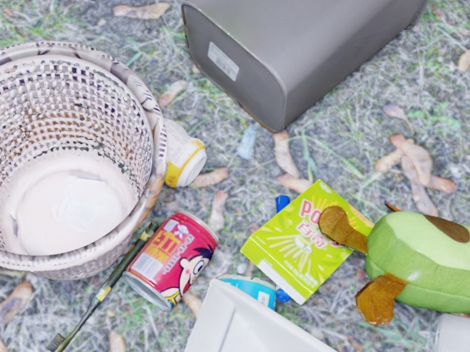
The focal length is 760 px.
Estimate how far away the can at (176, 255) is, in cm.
82.0
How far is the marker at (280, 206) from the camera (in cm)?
82.0
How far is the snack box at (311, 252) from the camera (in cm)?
81.0
